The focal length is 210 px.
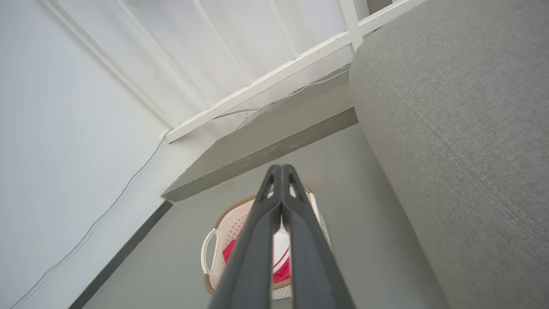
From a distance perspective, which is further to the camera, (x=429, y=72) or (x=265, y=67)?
(x=265, y=67)

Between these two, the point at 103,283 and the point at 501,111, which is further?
the point at 103,283

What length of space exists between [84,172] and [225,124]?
0.624 metres

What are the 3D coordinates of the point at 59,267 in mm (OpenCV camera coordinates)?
(-860, 456, 777)

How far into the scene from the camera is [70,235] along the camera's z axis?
0.787 meters

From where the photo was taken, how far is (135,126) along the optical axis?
2.836 feet

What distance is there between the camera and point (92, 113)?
76.5cm

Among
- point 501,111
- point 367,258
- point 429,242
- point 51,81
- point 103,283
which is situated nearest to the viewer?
point 501,111

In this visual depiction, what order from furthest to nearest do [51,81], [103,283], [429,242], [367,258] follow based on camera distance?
[103,283] > [51,81] > [367,258] > [429,242]

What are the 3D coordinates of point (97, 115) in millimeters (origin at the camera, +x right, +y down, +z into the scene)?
(-680, -141, 775)

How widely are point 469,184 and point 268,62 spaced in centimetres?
96.3

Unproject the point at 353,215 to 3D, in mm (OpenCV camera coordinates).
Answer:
(198, 160, 533)

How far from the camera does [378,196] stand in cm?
53.4

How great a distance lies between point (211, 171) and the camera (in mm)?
907

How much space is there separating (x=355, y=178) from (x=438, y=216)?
15.38 inches

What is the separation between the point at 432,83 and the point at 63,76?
104.4cm

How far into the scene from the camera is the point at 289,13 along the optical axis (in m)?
0.878

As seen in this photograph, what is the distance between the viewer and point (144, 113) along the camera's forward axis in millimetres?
876

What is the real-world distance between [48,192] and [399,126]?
3.617 feet

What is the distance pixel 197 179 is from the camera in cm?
92.8

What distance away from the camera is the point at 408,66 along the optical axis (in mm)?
299

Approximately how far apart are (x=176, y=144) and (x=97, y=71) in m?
0.404

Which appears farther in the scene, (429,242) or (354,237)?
(354,237)
